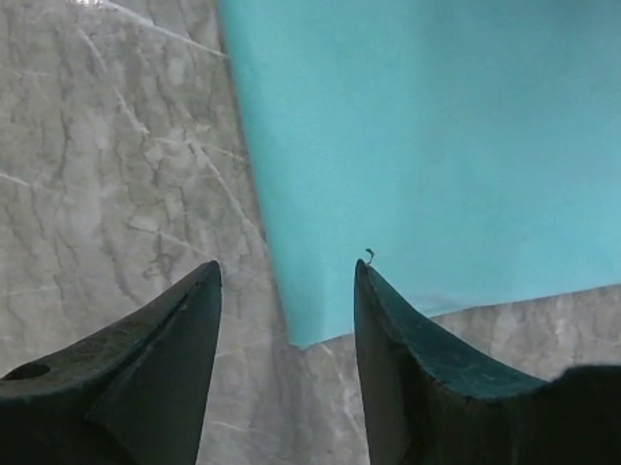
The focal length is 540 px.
The actual distance between the spot at pixel <557, 288> and the spot at pixel <505, 301> is close to 1 inch.
The depth of the spot at pixel <505, 301> is 9 inches.
The distance between the lens and the spot at pixel <557, 288> is 9 inches.
The spot at pixel <6, 94> appears at a camera distance of 8 inches.
